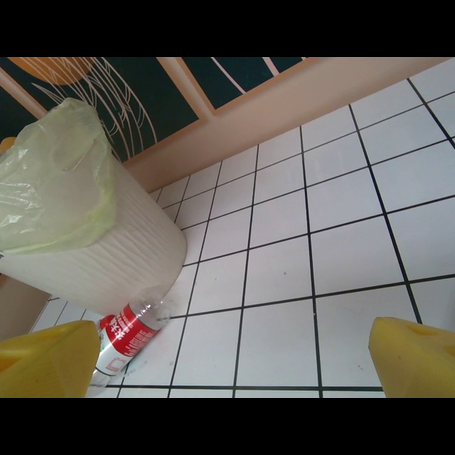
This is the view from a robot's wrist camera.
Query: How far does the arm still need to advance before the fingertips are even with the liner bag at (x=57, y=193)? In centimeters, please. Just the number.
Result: 23.5
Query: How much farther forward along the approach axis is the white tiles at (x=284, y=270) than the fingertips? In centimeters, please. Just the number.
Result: 25.4
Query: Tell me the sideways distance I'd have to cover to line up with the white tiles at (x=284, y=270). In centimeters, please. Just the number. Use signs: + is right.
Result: 7.6
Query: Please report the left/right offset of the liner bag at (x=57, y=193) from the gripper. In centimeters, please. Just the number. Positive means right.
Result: -19.7
